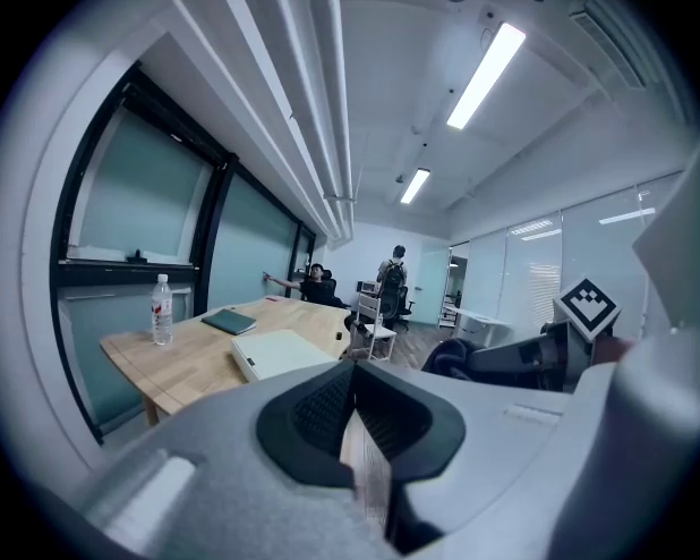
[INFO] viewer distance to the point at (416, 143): 224 centimeters
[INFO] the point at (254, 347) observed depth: 48 centimeters
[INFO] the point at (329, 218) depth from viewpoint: 300 centimeters
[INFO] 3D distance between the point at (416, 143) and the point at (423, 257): 296 centimeters
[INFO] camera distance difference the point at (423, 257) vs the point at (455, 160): 213 centimeters
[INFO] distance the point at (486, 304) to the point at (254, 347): 369 centimeters
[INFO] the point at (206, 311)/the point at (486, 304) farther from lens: the point at (486, 304)
